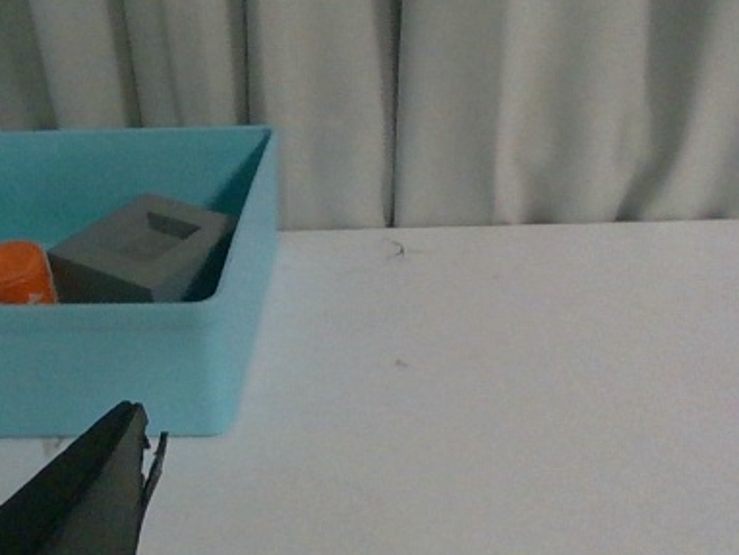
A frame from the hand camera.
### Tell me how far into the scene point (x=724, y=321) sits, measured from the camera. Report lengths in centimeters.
~53.9 centimeters

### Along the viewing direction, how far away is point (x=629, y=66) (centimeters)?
~57.3 centimeters

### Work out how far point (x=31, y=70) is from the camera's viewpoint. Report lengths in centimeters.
~58.3 centimeters

